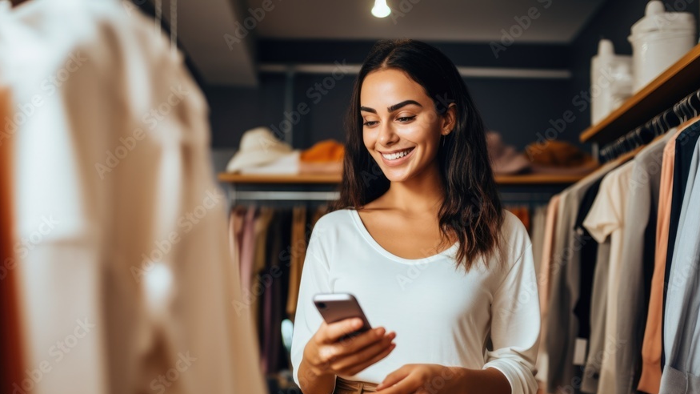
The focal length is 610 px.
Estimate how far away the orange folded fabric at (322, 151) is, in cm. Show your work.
Edges: (301, 153), (344, 151)
Actual size: about 24.1 cm
Size in pixels = sqrt((344 - 301)^2 + (153 - 151)^2) = 43 px
Depth = focal length * actual size / size in pixels = 610 * 24.1 / 43 = 341.9 cm
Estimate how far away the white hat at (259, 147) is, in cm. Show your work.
Edges: (226, 167), (293, 150)
Actual size: about 38.1 cm
Size in pixels = sqrt((293 - 226)^2 + (167 - 150)^2) = 69 px
Depth = focal length * actual size / size in pixels = 610 * 38.1 / 69 = 336.8 cm
